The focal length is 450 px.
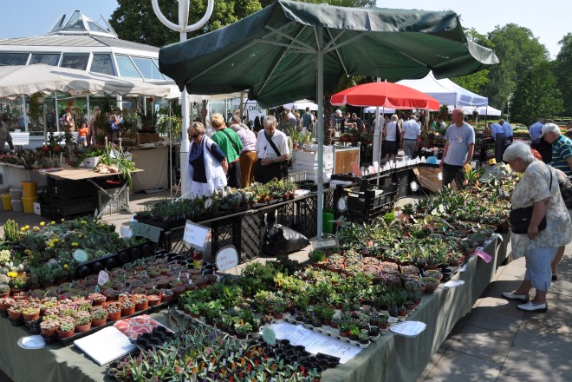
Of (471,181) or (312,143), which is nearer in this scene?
(471,181)

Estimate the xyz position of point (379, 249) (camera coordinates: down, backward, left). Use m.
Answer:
(0.58, -4.42, -0.92)

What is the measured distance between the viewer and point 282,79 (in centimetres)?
586

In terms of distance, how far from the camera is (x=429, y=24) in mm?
3211

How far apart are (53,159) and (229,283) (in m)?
6.20

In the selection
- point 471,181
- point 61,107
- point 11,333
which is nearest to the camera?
point 11,333

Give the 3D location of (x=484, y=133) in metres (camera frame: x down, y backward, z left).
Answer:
(-2.36, -18.31, -8.13)

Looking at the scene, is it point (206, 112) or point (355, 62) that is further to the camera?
point (206, 112)

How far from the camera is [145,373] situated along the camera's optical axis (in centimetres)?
228

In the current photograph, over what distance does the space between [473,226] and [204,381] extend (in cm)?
396

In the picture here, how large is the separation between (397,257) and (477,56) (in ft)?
6.30

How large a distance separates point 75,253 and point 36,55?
1381 centimetres

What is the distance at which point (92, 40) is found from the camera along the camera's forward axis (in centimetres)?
1644

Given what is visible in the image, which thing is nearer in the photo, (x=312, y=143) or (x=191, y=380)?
(x=191, y=380)

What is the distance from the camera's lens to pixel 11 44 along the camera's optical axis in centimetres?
1496

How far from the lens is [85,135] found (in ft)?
43.8

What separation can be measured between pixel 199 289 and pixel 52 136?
6973 mm

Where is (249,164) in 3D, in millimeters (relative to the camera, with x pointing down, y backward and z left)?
(-475, -8047, 662)

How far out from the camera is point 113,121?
10961 millimetres

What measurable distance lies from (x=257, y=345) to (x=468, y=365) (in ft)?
6.74

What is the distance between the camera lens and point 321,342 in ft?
9.09

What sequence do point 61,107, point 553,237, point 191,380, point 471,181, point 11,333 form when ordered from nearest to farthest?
point 191,380 → point 11,333 → point 553,237 → point 471,181 → point 61,107

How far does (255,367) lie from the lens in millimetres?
2379
